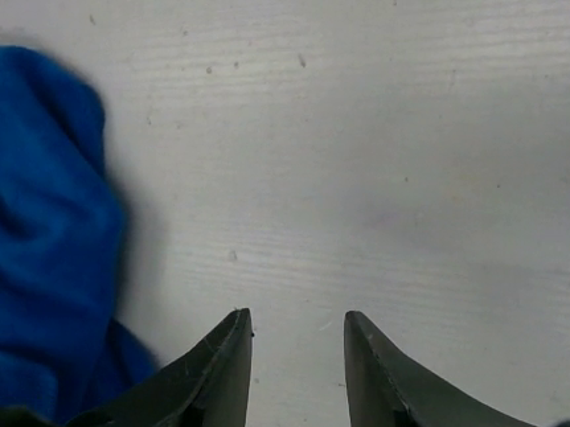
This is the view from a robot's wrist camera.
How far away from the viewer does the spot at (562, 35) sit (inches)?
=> Close to 7.2 in.
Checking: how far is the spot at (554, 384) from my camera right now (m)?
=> Approximately 0.206 m.
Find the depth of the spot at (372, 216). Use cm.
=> The camera is 22.1 cm from the spot at (372, 216).
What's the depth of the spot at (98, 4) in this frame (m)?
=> Depth: 0.251 m.
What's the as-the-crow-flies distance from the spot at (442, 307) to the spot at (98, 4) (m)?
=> Close to 0.208 m.
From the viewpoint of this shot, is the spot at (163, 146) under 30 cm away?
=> yep
